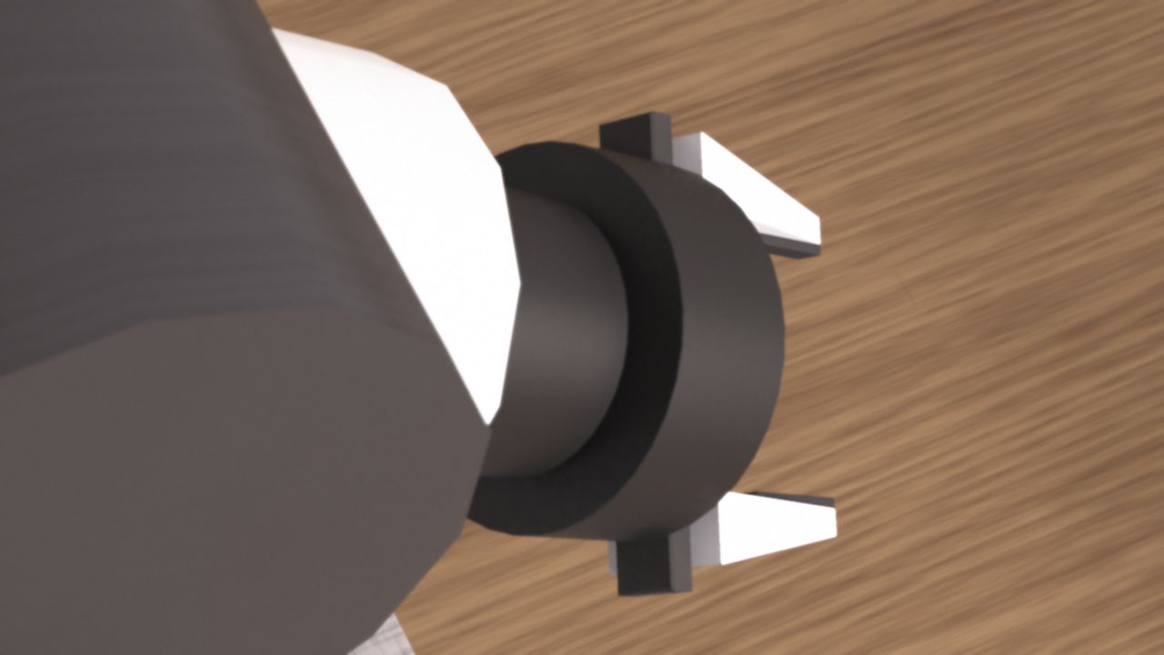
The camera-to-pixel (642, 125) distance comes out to 48.0 centimeters.
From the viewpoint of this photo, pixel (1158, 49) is 212.4 centimeters away.
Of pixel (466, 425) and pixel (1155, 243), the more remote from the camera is pixel (1155, 243).
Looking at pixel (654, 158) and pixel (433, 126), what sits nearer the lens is pixel (433, 126).
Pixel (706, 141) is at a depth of 47.9 centimeters.
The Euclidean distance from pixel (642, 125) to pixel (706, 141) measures 1.2 centimeters.
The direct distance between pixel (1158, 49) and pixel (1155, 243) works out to 20.1 centimeters.
